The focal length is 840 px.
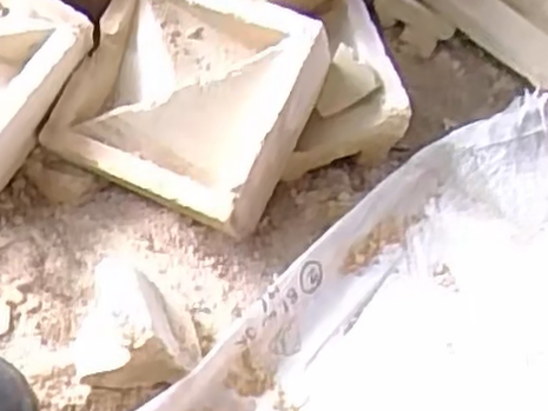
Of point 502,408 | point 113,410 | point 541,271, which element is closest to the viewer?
point 113,410

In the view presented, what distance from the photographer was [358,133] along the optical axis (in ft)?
2.67

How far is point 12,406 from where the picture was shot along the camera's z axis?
55.5 centimetres

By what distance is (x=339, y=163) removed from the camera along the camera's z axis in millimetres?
848

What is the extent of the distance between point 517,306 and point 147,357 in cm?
35.2

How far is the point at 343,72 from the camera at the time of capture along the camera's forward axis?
812 millimetres

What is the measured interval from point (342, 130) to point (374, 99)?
0.04 meters

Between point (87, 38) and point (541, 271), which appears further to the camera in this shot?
point (541, 271)

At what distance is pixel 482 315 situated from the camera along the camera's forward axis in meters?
0.79

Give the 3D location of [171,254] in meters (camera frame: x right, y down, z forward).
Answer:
(-0.092, 0.044, 0.744)

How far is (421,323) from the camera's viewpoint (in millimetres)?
769

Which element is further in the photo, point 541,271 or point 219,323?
point 541,271

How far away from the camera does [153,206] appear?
0.77 meters

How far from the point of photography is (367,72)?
0.81 meters

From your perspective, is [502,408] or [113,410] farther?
[502,408]

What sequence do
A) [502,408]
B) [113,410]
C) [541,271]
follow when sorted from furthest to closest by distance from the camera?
[541,271]
[502,408]
[113,410]

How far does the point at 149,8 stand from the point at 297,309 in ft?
1.00

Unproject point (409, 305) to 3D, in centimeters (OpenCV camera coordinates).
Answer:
(11.9, 9.0, 78.0)

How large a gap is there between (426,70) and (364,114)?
183 millimetres

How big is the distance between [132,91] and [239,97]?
0.17 meters

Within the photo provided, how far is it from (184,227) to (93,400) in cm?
17.9

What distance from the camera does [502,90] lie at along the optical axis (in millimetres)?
973

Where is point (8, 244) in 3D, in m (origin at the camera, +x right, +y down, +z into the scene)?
(-0.234, 0.035, 0.721)
